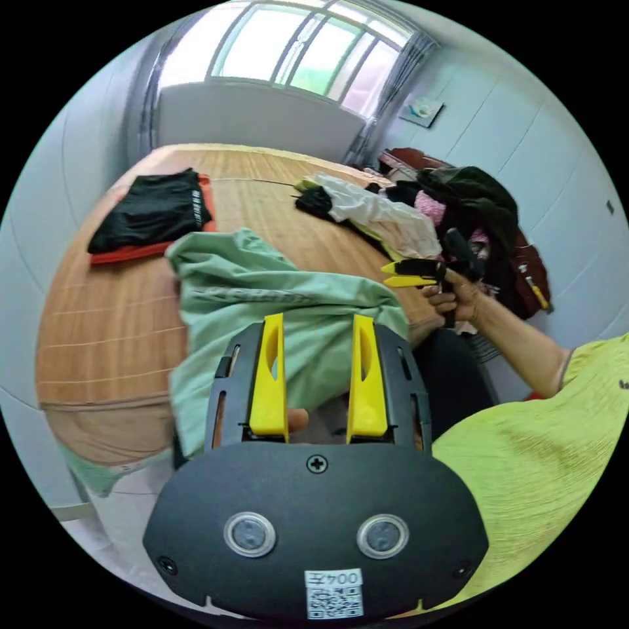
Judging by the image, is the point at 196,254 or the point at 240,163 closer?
the point at 196,254

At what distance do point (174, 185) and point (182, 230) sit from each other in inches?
9.57

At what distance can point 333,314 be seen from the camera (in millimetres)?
353

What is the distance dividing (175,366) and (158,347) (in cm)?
4.9

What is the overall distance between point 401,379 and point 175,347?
12.75 inches

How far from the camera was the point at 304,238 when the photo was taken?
53.5cm

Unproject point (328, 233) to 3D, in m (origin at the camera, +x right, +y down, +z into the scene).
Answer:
(0.045, -0.300, 0.596)

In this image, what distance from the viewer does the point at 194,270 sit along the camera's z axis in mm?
271

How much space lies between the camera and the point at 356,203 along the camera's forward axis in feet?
2.169

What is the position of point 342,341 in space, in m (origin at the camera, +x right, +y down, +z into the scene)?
(0.050, 0.040, 0.344)

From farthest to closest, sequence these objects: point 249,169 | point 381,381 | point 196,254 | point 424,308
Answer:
point 249,169
point 424,308
point 196,254
point 381,381

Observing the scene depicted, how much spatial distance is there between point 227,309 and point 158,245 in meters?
0.280

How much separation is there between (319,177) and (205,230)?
61.1cm

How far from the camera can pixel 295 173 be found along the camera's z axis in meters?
0.878

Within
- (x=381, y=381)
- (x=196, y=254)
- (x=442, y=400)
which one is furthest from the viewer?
(x=442, y=400)

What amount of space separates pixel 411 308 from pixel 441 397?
0.282 meters

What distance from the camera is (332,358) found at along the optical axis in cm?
32.2

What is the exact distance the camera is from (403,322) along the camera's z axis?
0.396 m

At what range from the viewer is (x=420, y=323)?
512 millimetres

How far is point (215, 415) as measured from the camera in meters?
0.063

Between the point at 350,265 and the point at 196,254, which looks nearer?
the point at 196,254

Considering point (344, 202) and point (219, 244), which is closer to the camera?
point (219, 244)

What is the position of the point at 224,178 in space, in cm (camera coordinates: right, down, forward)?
(-39.9, -62.1, 60.6)
